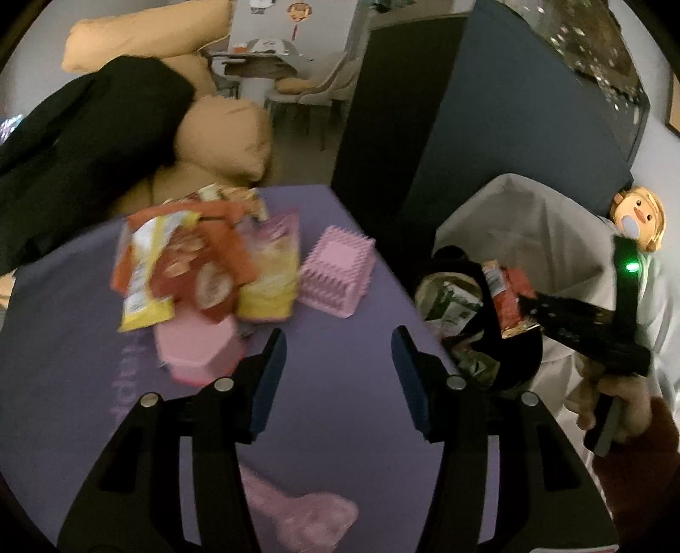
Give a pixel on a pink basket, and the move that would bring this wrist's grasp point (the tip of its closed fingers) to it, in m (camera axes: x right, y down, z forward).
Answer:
[336, 272], offset (-0.001, -0.034, 0.088)

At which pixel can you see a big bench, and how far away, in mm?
(340, 383), 185 mm

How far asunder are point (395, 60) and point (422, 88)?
0.155m

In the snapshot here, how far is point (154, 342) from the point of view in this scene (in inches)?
6.91

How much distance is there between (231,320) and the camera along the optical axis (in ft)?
0.559

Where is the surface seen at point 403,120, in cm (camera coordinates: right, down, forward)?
(11.5, -26.4, 39.1)

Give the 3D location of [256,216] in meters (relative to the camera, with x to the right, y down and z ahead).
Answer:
(-0.098, -0.068, 0.302)

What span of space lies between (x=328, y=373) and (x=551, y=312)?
7.98 inches

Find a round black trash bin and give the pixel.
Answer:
(527, 362)

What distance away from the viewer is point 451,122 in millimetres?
302

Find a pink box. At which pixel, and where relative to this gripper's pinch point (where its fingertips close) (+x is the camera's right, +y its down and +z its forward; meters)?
(196, 353), offset (-0.093, 0.019, 0.017)

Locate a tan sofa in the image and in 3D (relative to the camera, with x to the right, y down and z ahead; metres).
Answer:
(221, 136), at (-0.202, -0.235, 0.379)

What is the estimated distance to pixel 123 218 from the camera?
26.8 centimetres

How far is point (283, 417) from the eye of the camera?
0.522 ft

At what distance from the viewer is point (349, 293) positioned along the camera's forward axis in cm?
21.3

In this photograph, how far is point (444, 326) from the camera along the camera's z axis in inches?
14.54

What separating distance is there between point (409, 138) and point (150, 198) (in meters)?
0.472

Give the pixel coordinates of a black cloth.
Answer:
(85, 141)

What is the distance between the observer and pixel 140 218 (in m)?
0.203

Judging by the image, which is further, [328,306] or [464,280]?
[464,280]

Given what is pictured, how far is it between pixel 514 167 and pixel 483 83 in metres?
0.179

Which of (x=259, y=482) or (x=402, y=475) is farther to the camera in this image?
(x=402, y=475)

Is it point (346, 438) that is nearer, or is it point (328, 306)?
point (346, 438)
